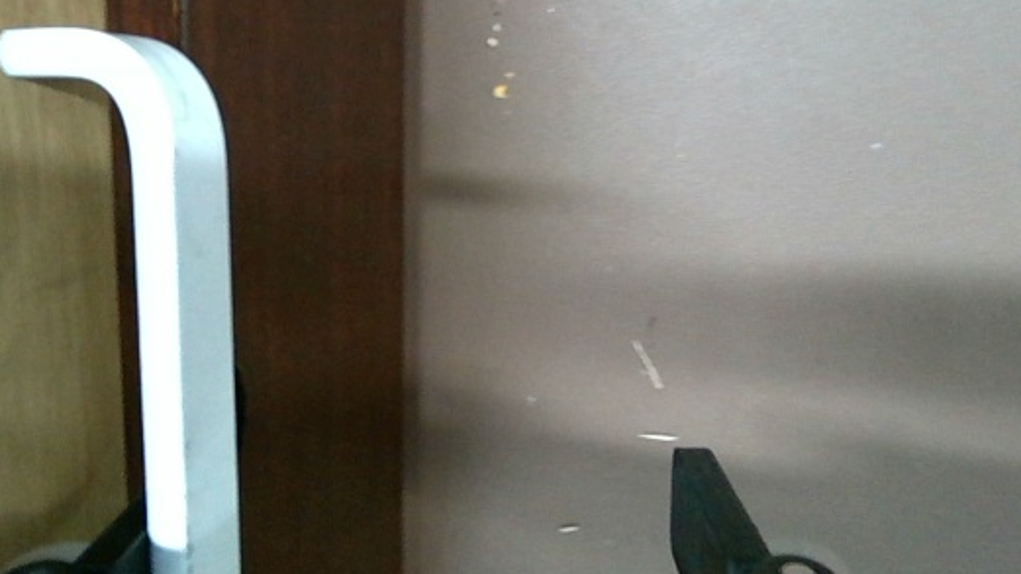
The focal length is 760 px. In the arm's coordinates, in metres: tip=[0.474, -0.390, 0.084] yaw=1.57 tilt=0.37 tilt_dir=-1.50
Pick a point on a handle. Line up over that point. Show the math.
Handle: at (175, 142)
Going straight down, the gripper lands at: (569, 334)
Offset right in the image ≈ -0.015 m
Offset up in the image ≈ 0.075 m
Image right, in the arm's axes = (cos(yaw), sin(yaw)) = (cos(1.57), sin(1.57)) = (0.001, 1.000)
Image up, in the arm's axes = (-sin(yaw), cos(yaw)) = (-1.000, 0.001)
Move = offset right × image right + offset up × image up = -0.015 × (0.001, 1.000) + 0.075 × (-1.000, 0.001) = (-0.075, -0.015) m
New position = tip + move = (0.474, -0.390) + (-0.075, -0.015) = (0.399, -0.405) m
Length of the move = √((-0.075)² + (-0.015)²) = 0.076 m
Lined up before moving (within 0.02 m)? 0.076 ≥ 0.02, so no
